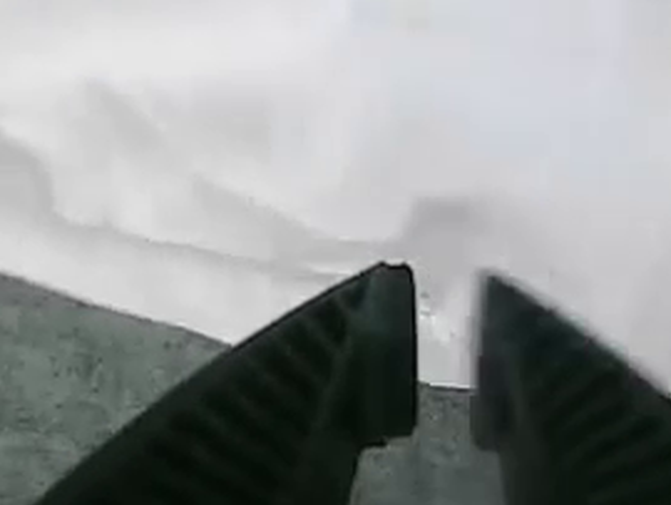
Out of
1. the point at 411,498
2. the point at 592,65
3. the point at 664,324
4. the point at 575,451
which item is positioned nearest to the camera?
the point at 575,451

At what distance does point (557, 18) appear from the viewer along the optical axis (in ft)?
0.569

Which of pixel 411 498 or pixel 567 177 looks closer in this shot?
pixel 567 177

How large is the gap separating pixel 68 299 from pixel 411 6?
0.306 feet

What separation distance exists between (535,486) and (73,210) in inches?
5.24

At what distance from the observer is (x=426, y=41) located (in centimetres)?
17.9

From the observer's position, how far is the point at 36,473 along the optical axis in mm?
261

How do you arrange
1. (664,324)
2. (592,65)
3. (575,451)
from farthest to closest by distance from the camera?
(664,324) → (592,65) → (575,451)

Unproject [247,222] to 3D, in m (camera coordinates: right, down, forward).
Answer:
(-0.016, -0.006, 0.209)

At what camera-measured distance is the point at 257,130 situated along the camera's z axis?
196mm

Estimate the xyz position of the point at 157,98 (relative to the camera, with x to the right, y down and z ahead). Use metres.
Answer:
(-0.030, -0.026, 0.195)

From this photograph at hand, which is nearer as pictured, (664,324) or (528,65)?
(528,65)

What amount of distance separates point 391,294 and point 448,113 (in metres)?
0.066

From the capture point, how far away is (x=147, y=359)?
9.23 inches

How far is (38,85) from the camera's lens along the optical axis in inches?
7.74

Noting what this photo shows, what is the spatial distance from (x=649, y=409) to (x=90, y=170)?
127 millimetres

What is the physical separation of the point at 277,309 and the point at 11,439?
71 millimetres

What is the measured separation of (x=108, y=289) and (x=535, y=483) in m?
0.138

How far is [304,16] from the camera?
0.591 feet

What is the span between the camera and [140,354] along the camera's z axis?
0.234 metres

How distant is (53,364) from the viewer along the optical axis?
23.9cm

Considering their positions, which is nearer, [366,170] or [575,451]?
[575,451]

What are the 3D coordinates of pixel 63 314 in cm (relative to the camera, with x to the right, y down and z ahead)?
(-5.2, 1.1, 23.0)
